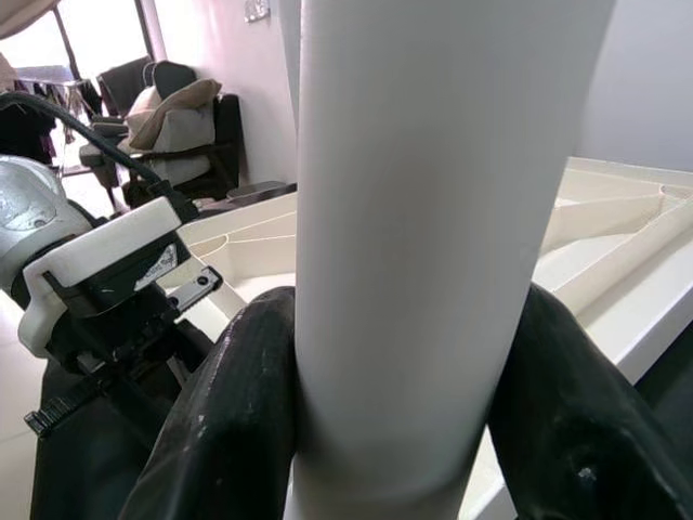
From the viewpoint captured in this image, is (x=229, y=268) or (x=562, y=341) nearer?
(x=562, y=341)

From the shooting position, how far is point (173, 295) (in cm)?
22.3

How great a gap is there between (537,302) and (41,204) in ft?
0.74

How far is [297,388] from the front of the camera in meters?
0.07

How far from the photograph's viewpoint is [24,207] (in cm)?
20.2

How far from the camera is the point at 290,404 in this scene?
6.6 centimetres

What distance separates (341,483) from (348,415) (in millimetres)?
14

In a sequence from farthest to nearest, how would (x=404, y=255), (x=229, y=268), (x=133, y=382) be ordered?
(x=229, y=268), (x=133, y=382), (x=404, y=255)

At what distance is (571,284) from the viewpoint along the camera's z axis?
0.862 feet

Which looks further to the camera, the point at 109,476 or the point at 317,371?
the point at 109,476

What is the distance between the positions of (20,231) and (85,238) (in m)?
0.08

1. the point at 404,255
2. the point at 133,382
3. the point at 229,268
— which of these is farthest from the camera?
the point at 229,268

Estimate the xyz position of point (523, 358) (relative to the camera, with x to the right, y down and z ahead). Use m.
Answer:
(0.026, 0.015, 0.063)

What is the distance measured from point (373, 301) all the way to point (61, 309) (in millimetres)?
186

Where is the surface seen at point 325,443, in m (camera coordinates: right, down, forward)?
(-0.004, 0.030, 0.068)

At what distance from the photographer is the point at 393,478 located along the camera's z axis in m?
0.07

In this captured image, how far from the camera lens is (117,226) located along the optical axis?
150mm

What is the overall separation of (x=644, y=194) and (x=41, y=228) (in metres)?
0.45

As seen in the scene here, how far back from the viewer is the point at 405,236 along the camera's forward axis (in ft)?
0.18

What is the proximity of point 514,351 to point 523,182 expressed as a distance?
0.085ft

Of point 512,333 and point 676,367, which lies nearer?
point 512,333

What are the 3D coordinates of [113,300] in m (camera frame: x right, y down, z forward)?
(-0.082, 0.016, 0.152)

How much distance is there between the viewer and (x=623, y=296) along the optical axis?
0.29 metres
